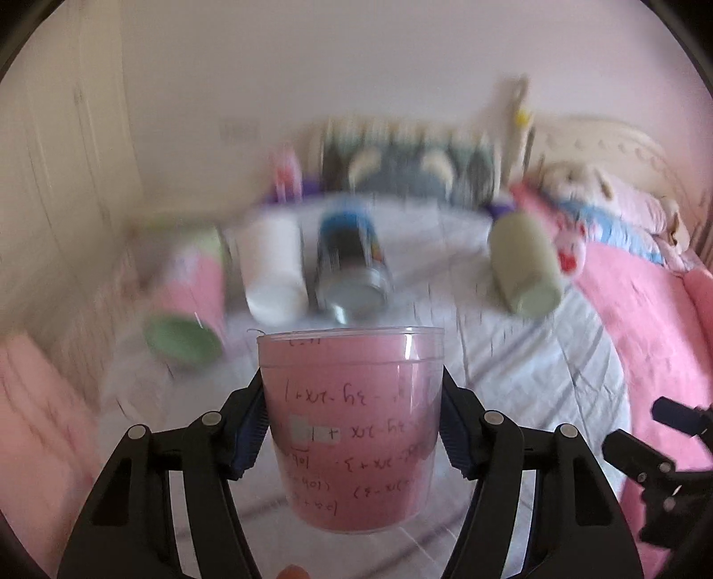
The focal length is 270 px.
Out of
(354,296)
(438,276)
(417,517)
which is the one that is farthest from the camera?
(438,276)

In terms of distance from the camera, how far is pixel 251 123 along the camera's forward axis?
109.0 cm

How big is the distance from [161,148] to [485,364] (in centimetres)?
189.0

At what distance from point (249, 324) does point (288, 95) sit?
1194mm

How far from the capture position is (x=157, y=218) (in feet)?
3.58

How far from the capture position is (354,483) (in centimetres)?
6.4

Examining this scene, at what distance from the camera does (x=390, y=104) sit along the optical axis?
3.058 ft

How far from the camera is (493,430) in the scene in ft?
0.22

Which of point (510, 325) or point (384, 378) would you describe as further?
point (510, 325)

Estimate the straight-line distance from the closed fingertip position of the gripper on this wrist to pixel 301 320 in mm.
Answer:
114

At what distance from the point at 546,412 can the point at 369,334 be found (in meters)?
0.18

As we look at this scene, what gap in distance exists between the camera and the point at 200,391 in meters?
0.18

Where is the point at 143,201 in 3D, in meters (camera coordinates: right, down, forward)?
(-1.451, -0.641, 1.448)

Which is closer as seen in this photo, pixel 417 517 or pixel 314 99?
pixel 417 517

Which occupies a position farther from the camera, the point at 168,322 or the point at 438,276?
the point at 438,276

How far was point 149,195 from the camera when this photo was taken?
1.46 metres

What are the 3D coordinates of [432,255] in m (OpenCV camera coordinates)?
(0.097, -0.043, 0.311)

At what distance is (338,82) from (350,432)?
1249mm

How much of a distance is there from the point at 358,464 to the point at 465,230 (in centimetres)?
36.4

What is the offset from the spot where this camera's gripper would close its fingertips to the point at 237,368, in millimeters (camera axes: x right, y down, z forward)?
(-87, 24, 65)

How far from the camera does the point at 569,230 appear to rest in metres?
0.44

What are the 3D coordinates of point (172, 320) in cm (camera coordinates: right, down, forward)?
(-12.8, 2.0, 16.8)

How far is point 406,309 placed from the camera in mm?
245

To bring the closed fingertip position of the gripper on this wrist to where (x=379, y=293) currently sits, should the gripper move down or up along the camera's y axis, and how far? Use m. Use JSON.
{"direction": "up", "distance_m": 0.034}

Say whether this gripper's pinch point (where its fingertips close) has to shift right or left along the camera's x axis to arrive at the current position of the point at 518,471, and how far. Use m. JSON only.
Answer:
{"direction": "right", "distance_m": 0.044}

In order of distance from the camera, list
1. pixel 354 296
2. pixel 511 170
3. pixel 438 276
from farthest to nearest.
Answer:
pixel 511 170 → pixel 438 276 → pixel 354 296

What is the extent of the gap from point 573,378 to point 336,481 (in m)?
0.23
